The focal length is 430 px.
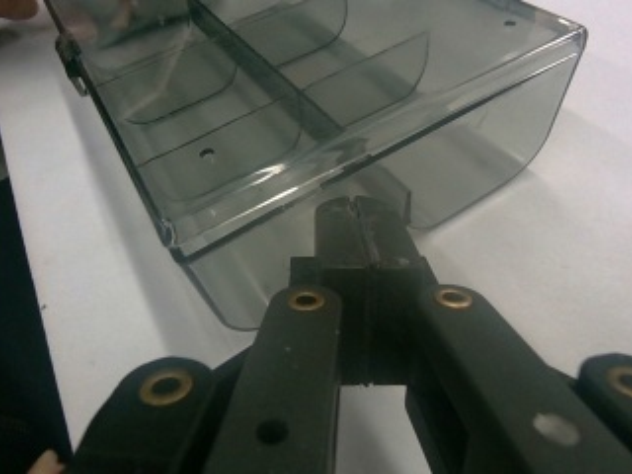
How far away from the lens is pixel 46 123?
20.2 centimetres

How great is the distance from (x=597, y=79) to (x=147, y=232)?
0.189 metres

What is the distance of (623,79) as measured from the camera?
0.173 meters

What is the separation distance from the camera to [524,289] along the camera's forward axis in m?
0.121

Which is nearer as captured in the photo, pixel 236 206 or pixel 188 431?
pixel 188 431

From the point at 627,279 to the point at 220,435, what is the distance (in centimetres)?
12.2

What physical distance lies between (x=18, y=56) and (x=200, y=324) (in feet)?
0.741

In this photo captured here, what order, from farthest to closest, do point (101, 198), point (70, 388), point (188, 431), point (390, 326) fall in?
point (101, 198)
point (70, 388)
point (390, 326)
point (188, 431)

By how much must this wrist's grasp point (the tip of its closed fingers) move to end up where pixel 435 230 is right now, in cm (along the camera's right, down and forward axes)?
(2.8, -0.9, 2.6)

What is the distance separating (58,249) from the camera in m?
0.152

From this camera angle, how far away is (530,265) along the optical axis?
4.95 inches

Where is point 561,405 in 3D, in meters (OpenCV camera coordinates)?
(0.029, 0.020, 0.050)

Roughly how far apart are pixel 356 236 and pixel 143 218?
99 millimetres

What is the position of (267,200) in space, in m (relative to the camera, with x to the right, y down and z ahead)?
(-0.010, -0.008, 0.090)

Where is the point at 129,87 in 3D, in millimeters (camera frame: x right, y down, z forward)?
(-86, -68, 197)

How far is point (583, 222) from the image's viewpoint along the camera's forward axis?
13.3 centimetres

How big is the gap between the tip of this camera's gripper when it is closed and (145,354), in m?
0.066

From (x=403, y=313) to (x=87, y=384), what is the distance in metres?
0.093

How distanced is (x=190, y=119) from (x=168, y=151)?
0.020 m

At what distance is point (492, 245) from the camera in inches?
5.18

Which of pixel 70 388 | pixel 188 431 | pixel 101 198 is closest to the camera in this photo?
pixel 188 431

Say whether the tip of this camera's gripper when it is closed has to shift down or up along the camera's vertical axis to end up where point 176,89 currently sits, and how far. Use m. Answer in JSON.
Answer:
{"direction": "up", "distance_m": 0.073}

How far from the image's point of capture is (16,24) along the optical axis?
0.915 ft

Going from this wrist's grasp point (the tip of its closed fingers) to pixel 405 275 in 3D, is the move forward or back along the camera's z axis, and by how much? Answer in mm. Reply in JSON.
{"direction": "back", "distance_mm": 34}

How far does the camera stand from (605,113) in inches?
6.38

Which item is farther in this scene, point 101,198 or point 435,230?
point 101,198

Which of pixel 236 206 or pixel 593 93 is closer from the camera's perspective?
pixel 236 206
